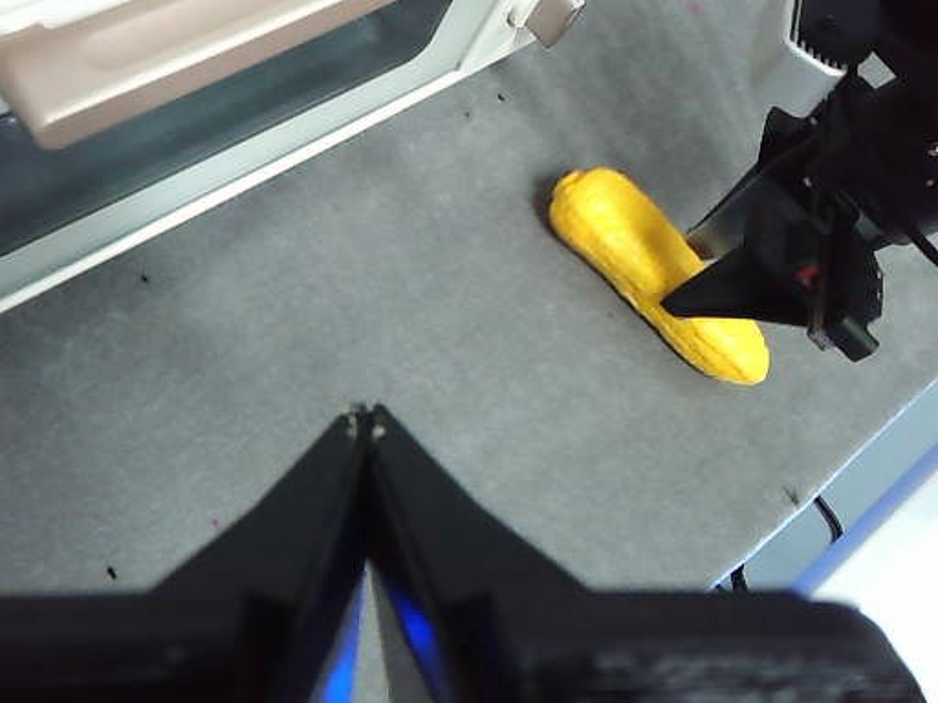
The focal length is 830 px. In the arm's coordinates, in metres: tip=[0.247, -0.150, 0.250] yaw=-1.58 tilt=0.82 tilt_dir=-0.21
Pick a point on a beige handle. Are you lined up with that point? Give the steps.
Beige handle: at (85, 75)
Spot straight below the gripper: (247, 587)
Gap right in the picture ≈ -0.057 m
Gap up in the picture ≈ 0.094 m
Picture right, in the arm's axes = (cos(yaw), sin(yaw)) = (cos(-1.58), sin(-1.58)) = (-0.009, -1.000)
Picture up, in the arm's axes = (-sin(yaw), cos(yaw)) = (1.000, -0.009)
Move = gap right × picture right + gap up × picture up = -0.057 × (-0.009, -1.000) + 0.094 × (1.000, -0.009) = (0.095, 0.056) m
Target = tip + move = (0.247, -0.150) + (0.095, 0.056) = (0.342, -0.094) m
Distance to move = √(0.095² + 0.056²) = 0.110 m
Lined up (within 0.02 m)? 0.110 ≥ 0.02, so no
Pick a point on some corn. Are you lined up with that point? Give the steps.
Corn: at (601, 213)
Spot straight below the gripper: (247, 587)
Gap right in the picture ≈ 0.160 m
Gap up in the picture ≈ 0.170 m
Picture right, in the arm's axes = (cos(yaw), sin(yaw)) = (cos(-1.58), sin(-1.58)) = (-0.009, -1.000)
Picture up, in the arm's axes = (-sin(yaw), cos(yaw)) = (1.000, -0.009)
Move = gap right × picture right + gap up × picture up = 0.160 × (-0.009, -1.000) + 0.170 × (1.000, -0.009) = (0.169, -0.162) m
Target = tip + move = (0.247, -0.150) + (0.169, -0.162) = (0.416, -0.312) m
Distance to move = √(0.169² + (-0.162)²) = 0.234 m
Lined up (within 0.02 m)? 0.234 ≥ 0.02, so no
